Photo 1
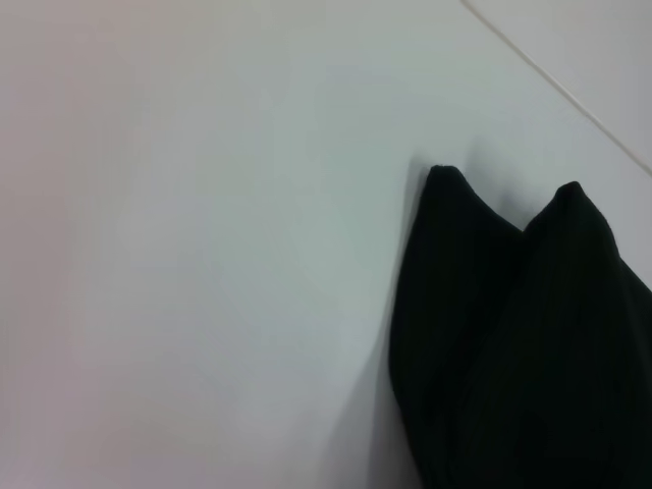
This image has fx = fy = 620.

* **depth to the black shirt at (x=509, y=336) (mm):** 232
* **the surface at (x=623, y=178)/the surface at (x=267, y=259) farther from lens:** surface at (x=623, y=178)
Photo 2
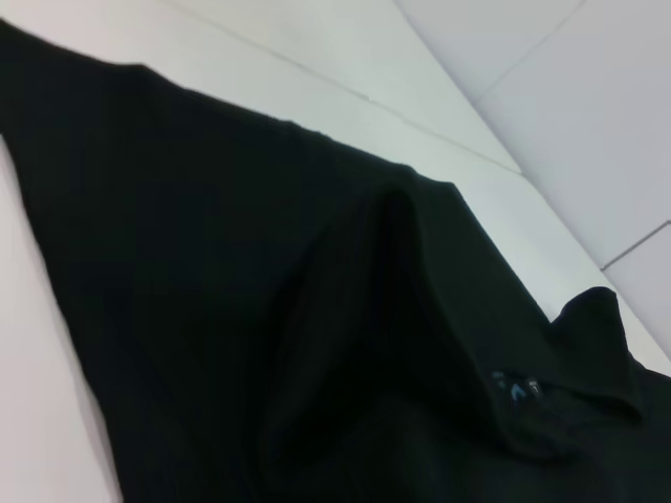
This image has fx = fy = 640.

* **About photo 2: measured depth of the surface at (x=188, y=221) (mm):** 328
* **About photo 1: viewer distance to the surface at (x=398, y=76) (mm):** 268
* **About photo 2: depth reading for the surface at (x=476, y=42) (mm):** 1144
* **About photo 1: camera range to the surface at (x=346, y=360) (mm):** 216
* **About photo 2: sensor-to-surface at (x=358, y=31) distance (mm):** 898
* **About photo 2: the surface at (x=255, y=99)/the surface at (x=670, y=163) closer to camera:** surface at (x=255, y=99)
